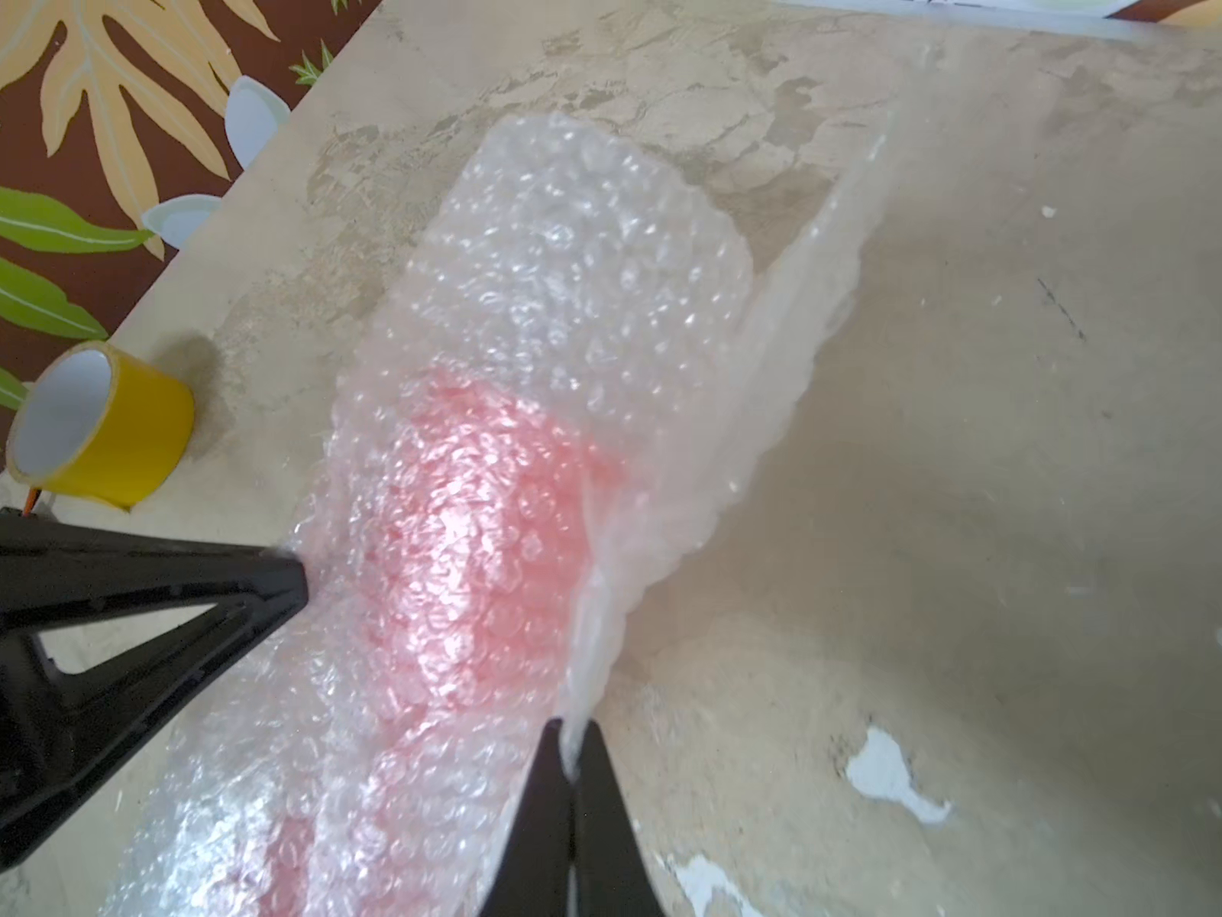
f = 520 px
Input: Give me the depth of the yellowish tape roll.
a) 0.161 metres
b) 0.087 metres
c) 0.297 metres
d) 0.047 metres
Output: c)
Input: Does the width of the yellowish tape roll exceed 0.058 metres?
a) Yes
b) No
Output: a)
